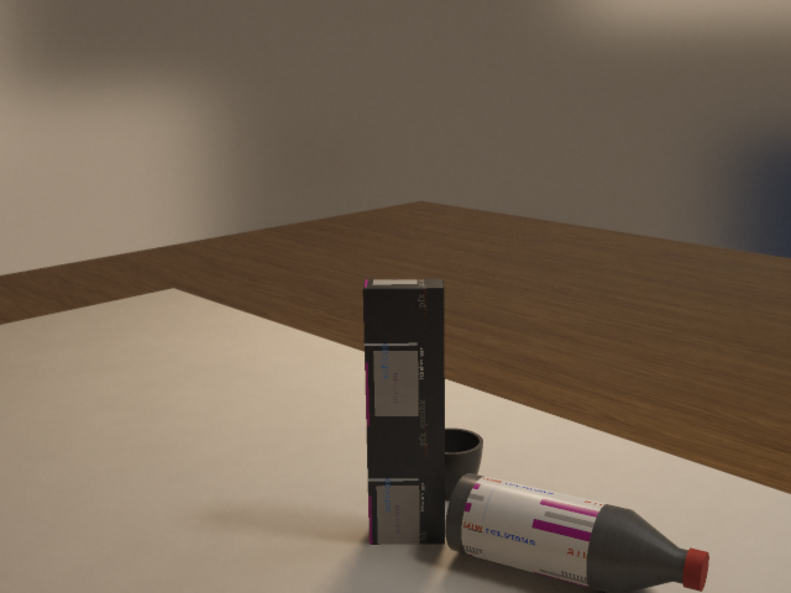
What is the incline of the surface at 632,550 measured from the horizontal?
roughly 59 deg

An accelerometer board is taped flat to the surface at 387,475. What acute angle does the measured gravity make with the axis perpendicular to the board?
roughly 90 deg

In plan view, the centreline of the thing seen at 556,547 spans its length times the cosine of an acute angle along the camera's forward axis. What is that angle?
roughly 60 deg

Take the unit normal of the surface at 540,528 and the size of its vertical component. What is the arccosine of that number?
roughly 56 deg

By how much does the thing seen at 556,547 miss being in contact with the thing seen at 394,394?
roughly 1.5 cm

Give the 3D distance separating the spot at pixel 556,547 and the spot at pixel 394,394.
roughly 17.9 cm

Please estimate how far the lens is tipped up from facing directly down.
roughly 75 deg

